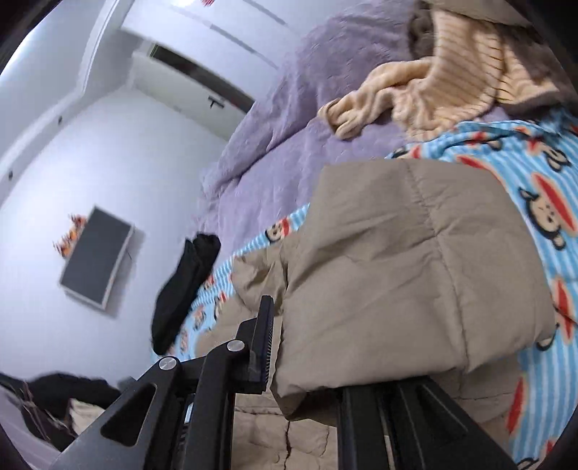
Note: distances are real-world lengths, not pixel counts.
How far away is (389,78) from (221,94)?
2028 mm

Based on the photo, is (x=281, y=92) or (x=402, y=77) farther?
(x=281, y=92)

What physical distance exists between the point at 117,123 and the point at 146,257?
59.59 inches

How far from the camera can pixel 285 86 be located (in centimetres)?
54.9

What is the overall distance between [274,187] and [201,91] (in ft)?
6.466

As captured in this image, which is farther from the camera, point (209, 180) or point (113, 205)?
point (113, 205)

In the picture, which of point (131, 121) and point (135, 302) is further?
point (131, 121)

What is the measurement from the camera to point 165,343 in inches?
25.66

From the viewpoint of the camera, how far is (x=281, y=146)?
0.687 metres

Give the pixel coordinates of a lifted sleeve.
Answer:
(397,260)

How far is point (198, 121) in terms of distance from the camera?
2296 millimetres

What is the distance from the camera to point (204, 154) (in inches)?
91.97

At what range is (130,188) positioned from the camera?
5.368 feet

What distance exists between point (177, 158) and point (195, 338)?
2129 mm

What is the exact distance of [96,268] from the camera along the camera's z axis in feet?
4.068

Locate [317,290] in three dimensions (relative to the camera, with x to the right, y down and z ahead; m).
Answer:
(0.015, 0.018, 0.093)

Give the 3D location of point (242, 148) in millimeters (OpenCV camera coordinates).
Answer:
(-152, -370, 769)

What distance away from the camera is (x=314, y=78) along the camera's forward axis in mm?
447
